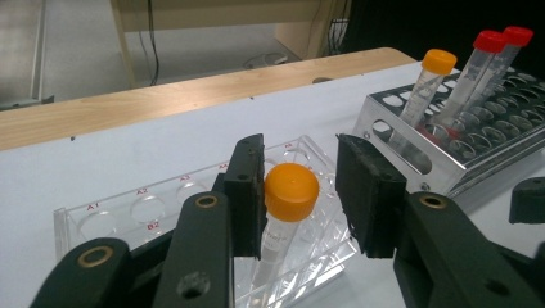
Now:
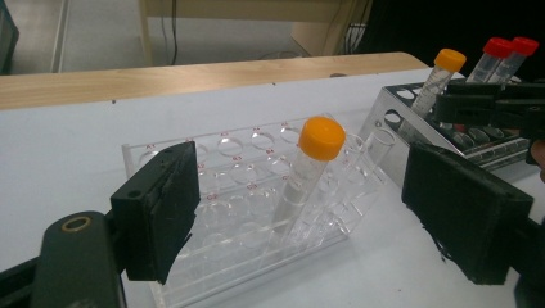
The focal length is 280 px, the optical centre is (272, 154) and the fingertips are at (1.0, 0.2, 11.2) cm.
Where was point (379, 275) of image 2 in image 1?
out of view
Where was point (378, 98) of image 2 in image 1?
[364, 107]
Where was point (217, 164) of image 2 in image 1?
[176, 220]
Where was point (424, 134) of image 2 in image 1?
[416, 144]
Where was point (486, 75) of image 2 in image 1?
[479, 71]
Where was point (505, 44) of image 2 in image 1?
[497, 37]
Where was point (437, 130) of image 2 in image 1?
[431, 139]
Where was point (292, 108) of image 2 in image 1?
[273, 124]
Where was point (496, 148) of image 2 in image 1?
[500, 153]
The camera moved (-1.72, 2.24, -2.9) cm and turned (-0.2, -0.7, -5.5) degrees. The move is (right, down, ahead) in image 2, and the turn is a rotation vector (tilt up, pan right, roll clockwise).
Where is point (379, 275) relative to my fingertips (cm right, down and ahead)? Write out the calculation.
Same point in image 1: out of view, so can't triangulate
Depth by eye ≈ 21.7 cm
Right of the camera ≈ 8.4 cm
Down from the camera ≈ 9.5 cm
From the fingertips = (right, down, depth) - fingertips = (8.4, 9.5, 21.7) - (1.0, 0.2, 11.2) = (7.4, 9.3, 10.5) cm
Is that point where the fingertips would close? no
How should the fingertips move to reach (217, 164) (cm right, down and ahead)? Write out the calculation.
Same point in image 1: (176, 220)
Lens distortion: small
Corrected for the turn = (176, 220) rotated by (0.2, 0.7, 5.5) degrees = (174, 209)
Parallax in y = 209 - 164 = 45 px
Pixels from centre = 209 - 154 = 55 px
Depth = (focal length * move down - pixels from centre * move ahead) / parallax = (280 * 2.24 - 55 * (-2.9)) / 45 = (627.2 - (-159.5)) / 45 = 786.7 / 45 = 17.5 cm
Right of the camera = (x - centre x) * depth / focal length = (217 - 272) * 17.5 / 280 = -3.4 cm
Down from the camera = (y - centre y) * depth / focal length = (164 - 154) * 17.5 / 280 = 0.6 cm
From the fingertips = (right, down, depth) - fingertips = (-3.4, 0.6, 17.5) - (1.0, 0.2, 11.2) = (-4.4, 0.4, 6.3) cm
Is that point where the fingertips would close? no
